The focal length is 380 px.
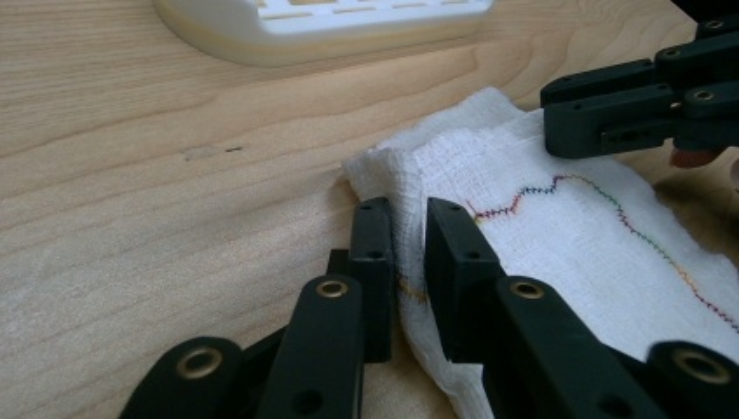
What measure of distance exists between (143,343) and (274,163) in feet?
0.20

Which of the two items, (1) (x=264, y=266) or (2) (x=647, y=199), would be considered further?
(2) (x=647, y=199)

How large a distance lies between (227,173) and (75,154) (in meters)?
0.04

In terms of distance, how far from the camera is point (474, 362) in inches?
2.99

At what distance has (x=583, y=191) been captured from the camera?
0.15 m

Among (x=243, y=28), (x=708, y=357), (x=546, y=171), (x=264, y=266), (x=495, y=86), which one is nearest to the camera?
(x=708, y=357)

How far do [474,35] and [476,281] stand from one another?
0.566ft

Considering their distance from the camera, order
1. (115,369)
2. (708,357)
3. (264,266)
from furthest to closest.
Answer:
(264,266), (115,369), (708,357)

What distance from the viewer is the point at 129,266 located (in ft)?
0.29

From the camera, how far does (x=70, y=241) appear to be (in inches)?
3.45

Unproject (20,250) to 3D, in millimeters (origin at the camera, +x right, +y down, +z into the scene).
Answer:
(-78, 9, 84)

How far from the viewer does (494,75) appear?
0.617 feet

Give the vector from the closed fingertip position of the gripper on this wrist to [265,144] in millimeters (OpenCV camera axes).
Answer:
(-43, -28, 7)

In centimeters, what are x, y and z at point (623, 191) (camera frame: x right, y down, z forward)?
(10.9, -0.8, 16.2)

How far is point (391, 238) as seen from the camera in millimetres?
91

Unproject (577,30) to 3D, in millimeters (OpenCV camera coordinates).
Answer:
(141, -122, 255)

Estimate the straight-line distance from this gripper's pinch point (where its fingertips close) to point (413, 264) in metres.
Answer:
0.02

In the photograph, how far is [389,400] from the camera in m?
0.09

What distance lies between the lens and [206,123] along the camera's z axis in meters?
0.12

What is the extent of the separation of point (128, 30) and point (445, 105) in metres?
0.12

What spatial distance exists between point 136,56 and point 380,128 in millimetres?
84

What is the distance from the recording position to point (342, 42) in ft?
0.49

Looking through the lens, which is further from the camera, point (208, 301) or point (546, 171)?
point (546, 171)

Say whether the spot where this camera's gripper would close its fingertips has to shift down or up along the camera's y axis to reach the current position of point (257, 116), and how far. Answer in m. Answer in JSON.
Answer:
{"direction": "up", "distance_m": 0.038}

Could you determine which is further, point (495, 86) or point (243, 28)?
point (495, 86)

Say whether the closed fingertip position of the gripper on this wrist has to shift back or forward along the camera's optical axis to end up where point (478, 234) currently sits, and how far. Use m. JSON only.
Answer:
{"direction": "back", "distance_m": 0.032}

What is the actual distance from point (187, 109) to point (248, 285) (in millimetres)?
61
